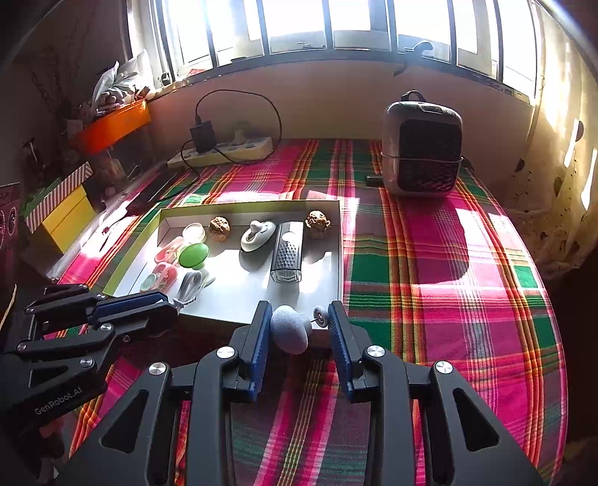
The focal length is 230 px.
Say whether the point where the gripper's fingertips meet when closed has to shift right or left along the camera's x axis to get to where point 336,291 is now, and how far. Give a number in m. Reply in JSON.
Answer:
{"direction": "right", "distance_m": 0.033}

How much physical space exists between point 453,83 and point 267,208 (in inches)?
19.44

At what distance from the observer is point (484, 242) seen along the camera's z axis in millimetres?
219

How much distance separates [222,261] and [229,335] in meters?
0.097

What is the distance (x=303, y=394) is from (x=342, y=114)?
520 millimetres

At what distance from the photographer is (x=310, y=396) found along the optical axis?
14.0 centimetres

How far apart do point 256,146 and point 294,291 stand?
1.129ft

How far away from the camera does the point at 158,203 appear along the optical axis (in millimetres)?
369

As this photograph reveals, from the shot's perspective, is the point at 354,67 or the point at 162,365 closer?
the point at 162,365

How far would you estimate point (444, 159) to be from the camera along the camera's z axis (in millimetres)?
235

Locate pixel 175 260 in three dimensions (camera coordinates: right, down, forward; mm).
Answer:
(-135, 11, 230)

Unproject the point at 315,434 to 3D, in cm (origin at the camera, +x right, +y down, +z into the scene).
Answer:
(1.2, 12.5, 11.9)

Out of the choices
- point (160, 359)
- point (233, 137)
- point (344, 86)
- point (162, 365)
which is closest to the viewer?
point (162, 365)

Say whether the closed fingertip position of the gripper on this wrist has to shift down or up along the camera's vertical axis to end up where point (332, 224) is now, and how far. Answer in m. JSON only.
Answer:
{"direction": "up", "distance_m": 0.066}

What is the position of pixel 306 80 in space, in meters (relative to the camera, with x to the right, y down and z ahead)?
(0.020, -0.372, 0.401)

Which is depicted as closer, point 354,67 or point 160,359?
point 160,359

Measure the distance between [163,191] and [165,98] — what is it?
33.1 centimetres

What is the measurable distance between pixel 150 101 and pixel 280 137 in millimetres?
422

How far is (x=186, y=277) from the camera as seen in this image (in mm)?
144

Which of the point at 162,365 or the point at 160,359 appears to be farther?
the point at 160,359

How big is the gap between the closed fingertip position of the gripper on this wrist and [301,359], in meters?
0.056

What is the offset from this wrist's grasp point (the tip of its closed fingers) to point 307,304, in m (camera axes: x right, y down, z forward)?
(0.008, 0.010, 0.065)

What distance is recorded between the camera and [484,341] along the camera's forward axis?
14.0 centimetres

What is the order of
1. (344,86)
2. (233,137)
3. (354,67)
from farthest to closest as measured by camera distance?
(233,137) → (344,86) → (354,67)

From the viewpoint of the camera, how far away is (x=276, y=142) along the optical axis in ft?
1.659

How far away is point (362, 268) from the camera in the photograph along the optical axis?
8.56 inches

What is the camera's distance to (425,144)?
0.229 m
